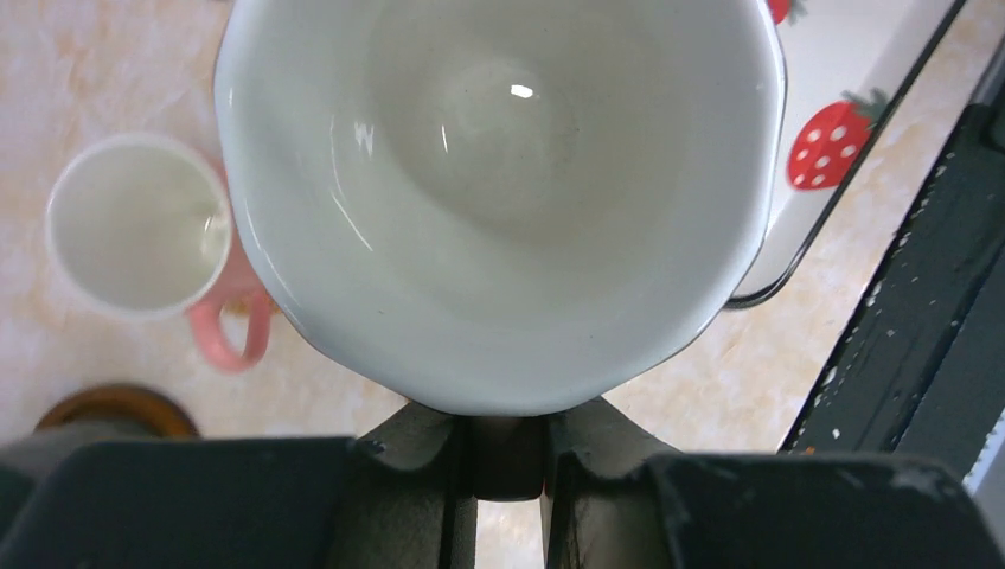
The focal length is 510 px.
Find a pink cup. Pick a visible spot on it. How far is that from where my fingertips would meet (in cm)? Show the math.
Where the fingertips would meet: at (510, 351), depth: about 14.9 cm
Pink cup: at (140, 225), depth: about 23.9 cm
Forward = object depth - fingertip depth = 23.9 - 14.9 = 9.0 cm
Right of the fingertips: about -17.5 cm
Down from the fingertips: about -4.7 cm
Total distance = sqrt(forward^2 + right^2 + down^2) = sqrt(9.0^2 + (-17.5)^2 + (-4.7)^2) = 20.2 cm
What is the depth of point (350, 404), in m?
0.341
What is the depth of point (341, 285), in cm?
8.3
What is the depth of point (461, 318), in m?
0.090
